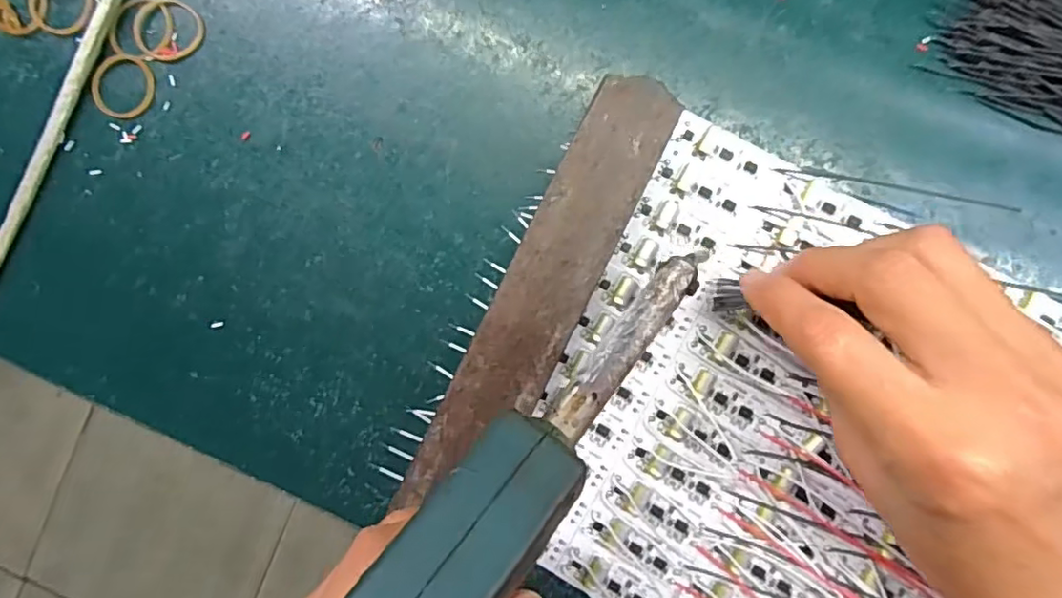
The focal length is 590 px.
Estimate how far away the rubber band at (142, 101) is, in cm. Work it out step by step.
Edge pixels: (122, 53), (122, 120)
Real span ≈ 3.0 cm
Span in pixels = 120 − 53 = 67 px
Depth = focal length × real span / span in pixels = 590 × 3.0 / 67 = 26.4 cm
